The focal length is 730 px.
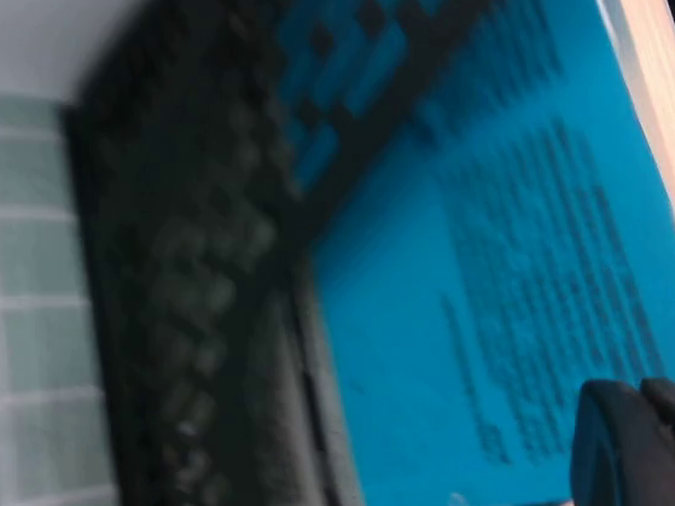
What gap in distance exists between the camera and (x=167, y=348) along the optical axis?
28.0 centimetres

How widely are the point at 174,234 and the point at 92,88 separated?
0.11 meters

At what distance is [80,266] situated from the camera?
13.65 inches

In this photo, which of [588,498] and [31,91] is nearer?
[588,498]

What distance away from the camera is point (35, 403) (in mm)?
313

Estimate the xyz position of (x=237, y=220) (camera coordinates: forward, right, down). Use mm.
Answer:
(244, -33, -11)

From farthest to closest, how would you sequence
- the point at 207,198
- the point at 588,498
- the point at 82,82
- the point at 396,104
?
the point at 82,82
the point at 207,198
the point at 396,104
the point at 588,498

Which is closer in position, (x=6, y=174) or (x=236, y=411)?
(x=236, y=411)

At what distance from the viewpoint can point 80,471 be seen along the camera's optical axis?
31.3cm

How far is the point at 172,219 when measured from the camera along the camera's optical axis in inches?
11.02

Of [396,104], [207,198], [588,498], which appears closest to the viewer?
[588,498]

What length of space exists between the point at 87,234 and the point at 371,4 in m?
0.20

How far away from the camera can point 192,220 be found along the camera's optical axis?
0.878ft

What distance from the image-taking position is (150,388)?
290 mm

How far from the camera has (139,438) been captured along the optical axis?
296 millimetres

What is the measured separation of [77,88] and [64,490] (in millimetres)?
183

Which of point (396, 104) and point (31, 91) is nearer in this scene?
point (396, 104)

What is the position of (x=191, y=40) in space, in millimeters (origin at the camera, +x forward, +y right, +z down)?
(272, -54, -78)

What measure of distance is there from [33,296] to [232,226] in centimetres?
13.3

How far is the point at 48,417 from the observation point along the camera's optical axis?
31.5cm

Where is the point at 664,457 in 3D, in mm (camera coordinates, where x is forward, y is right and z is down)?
(87, 39, 24)

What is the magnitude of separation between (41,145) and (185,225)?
133 mm
